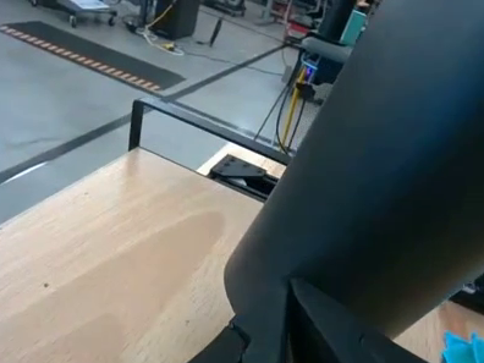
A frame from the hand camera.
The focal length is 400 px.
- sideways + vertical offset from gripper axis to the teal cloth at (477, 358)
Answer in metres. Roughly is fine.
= right by 0.21; down by 0.20
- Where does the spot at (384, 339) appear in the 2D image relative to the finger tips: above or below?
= below
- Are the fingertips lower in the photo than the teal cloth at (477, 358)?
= no
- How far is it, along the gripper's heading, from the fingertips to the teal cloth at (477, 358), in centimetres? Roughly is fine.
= 22
